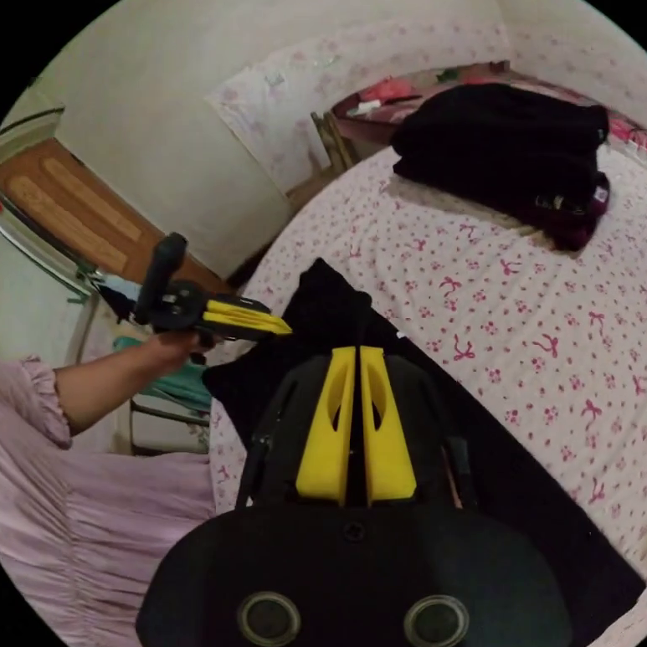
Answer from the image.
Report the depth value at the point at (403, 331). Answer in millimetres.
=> 287 millimetres.
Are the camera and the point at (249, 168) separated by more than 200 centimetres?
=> Nope.
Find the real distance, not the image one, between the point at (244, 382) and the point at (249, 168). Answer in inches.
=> 67.0 inches.
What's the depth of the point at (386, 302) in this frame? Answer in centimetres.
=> 32.1 centimetres.
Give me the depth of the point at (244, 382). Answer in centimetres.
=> 36.7 centimetres.
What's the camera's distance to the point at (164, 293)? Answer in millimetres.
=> 263 millimetres.
